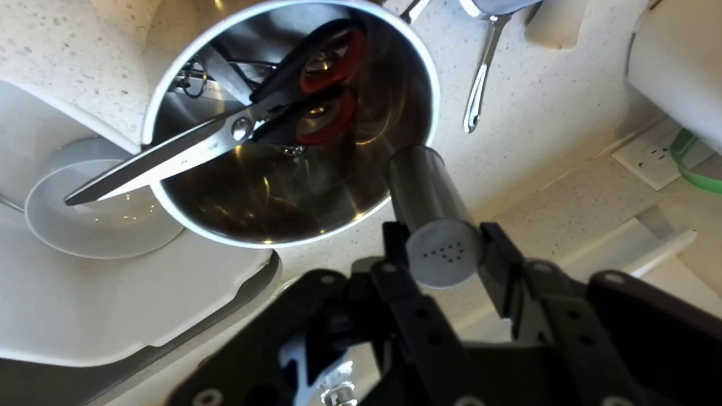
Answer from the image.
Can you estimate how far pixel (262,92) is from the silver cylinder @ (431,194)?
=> 13.1 centimetres
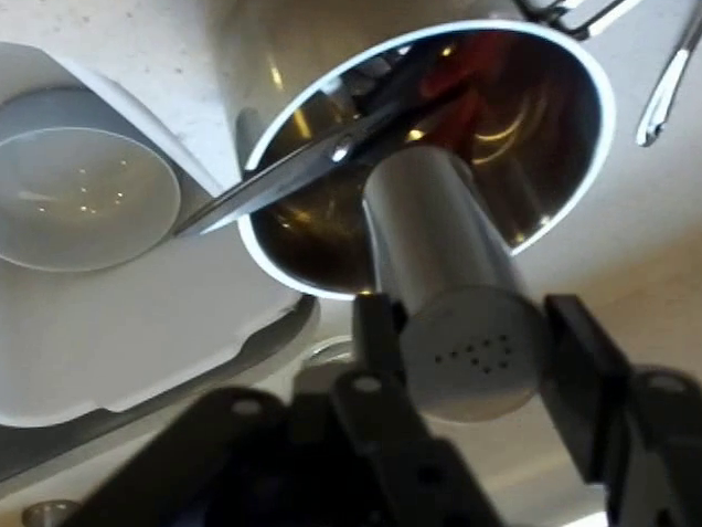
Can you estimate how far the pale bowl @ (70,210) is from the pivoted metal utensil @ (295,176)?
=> 42.9 centimetres
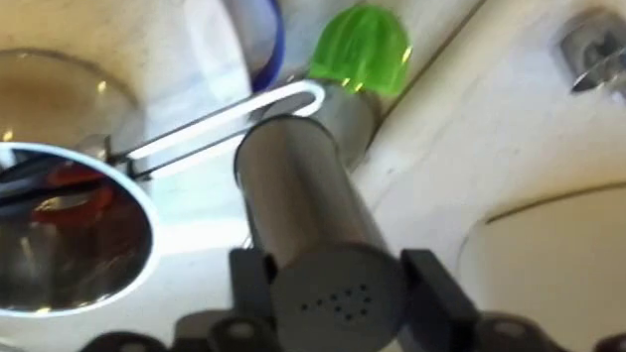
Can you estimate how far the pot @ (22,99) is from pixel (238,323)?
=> 34.4 centimetres
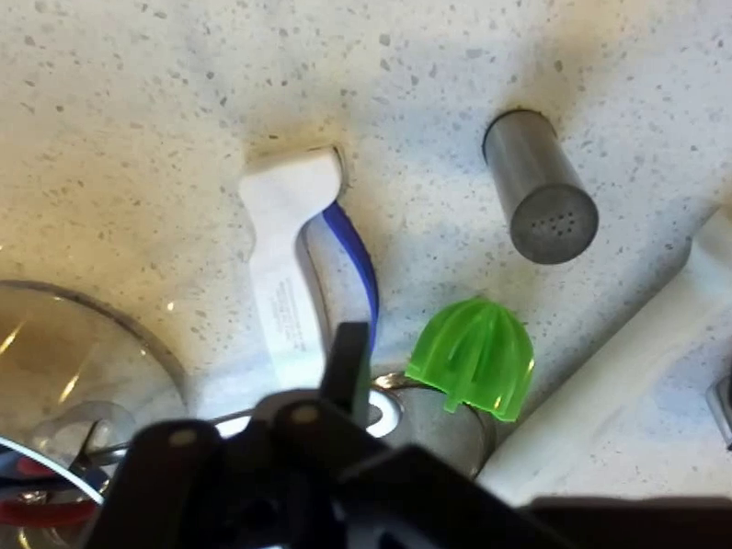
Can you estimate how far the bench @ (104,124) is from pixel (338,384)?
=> 22.4 centimetres
